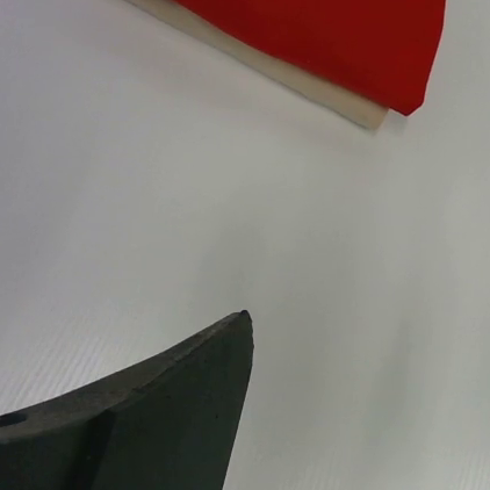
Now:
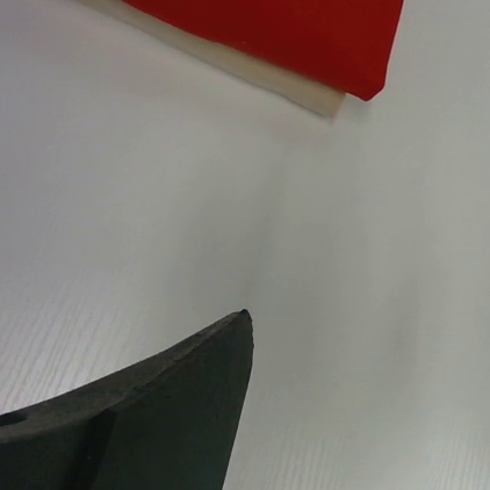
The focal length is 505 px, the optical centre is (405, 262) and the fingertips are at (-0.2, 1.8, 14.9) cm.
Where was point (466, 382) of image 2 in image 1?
[477, 385]
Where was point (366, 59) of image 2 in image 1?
[409, 78]
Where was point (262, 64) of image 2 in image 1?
[318, 80]
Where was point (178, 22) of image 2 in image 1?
[242, 37]
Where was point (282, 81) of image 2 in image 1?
[331, 95]
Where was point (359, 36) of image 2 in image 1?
[404, 58]
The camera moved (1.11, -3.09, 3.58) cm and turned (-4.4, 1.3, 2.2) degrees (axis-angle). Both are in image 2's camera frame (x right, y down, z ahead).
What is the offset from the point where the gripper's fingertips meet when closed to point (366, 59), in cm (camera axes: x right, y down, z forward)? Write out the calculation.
Same point in image 1: (409, 78)
Lens distortion: small
Corrected for the turn = (409, 78) rotated by (4.4, -1.3, -2.2) degrees = (389, 33)
Disparity in y = 33 − 59 = -26 px
Pixels from centre = 33 − 262 = -229 px
Depth = (focal length × move down − pixels from centre × move ahead) / disparity = (505 × (-3.09) − (-229) × 3.58) / (-26) = (-1560.45 − (-819.82)) / (-26) = -740.63 / (-26) = 28.5 cm
Right of the camera = (x − centre x) × depth / focal length = (366 − 405) × 28.5 / 505 = -2.2 cm
Down from the camera = (y − centre y) × depth / focal length = (59 − 262) × 28.5 / 505 = -11.5 cm
Offset = (right, down, depth) − fingertips = (-2.2, -11.5, 28.5) − (-0.2, 1.8, 14.9) = (-2.0, -13.3, 13.6) cm
If I closed now, would that point be between the fingertips? no
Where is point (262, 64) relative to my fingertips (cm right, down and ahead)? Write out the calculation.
Same point in image 1: (318, 80)
Lens distortion: small
Corrected for the turn = (318, 80) rotated by (4.4, -1.3, -2.2) degrees = (295, 38)
Disparity in x = 295 − 262 = 33 px
Pixels from centre = 295 − 405 = -110 px
Depth = (focal length × move right − pixels from centre × move ahead) / disparity = (505 × 1.11 − (-110) × 3.58) / 33 = (560.55 − (-393.8)) / 33 = 954.35 / 33 = 28.9 cm
Right of the camera = (x − centre x) × depth / focal length = (262 − 405) × 28.9 / 505 = -8.2 cm
Down from the camera = (y − centre y) × depth / focal length = (64 − 262) × 28.9 / 505 = -11.3 cm
Offset = (right, down, depth) − fingertips = (-8.2, -11.3, 28.9) − (-0.2, 1.8, 14.9) = (-8.0, -13.1, 14.0) cm
If I closed now, would that point be between the fingertips? no
